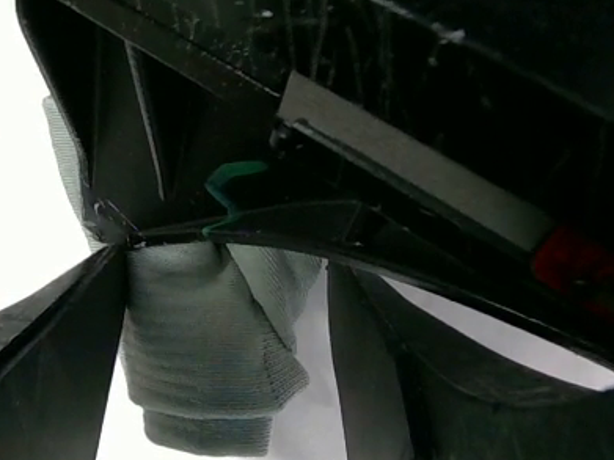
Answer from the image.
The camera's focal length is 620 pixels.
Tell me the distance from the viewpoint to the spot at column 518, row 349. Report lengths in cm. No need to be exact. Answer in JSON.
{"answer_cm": 16}

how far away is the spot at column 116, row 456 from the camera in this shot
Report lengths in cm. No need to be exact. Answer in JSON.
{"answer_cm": 19}

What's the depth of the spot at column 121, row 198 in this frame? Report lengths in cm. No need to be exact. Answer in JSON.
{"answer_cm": 13}

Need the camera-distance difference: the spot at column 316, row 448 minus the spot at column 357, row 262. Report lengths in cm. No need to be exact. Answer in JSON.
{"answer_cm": 8}

